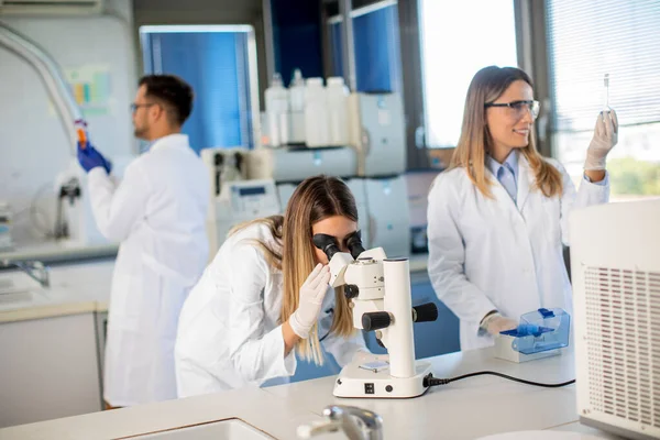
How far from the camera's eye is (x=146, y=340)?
2.81 metres

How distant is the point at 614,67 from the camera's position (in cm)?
328

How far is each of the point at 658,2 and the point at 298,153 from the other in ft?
5.52

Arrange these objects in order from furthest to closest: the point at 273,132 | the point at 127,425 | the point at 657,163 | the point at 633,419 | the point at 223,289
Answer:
the point at 273,132, the point at 657,163, the point at 223,289, the point at 127,425, the point at 633,419

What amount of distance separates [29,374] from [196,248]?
0.75m

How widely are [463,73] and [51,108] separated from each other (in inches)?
113

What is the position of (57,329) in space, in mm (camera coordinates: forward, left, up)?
(2738, 989, -398)

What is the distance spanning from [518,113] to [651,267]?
1199 mm

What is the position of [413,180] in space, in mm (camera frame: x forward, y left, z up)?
(4156, -458, 215)

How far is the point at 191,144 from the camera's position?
18.8 ft

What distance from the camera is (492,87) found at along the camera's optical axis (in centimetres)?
226

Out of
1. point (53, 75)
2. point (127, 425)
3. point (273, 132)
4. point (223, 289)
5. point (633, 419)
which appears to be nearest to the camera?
point (633, 419)

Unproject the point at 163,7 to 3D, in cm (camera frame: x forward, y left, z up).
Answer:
(554, 123, 156)

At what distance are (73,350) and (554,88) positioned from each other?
2.45m

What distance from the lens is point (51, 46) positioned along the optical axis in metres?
5.24

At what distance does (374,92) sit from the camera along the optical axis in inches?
149

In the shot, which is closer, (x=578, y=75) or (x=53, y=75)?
(x=578, y=75)

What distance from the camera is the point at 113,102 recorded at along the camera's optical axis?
17.7 feet

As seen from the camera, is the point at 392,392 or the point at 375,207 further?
the point at 375,207

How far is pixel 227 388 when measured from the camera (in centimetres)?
199

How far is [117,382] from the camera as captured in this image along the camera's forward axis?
9.14 feet

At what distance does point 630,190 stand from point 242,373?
2.18 metres
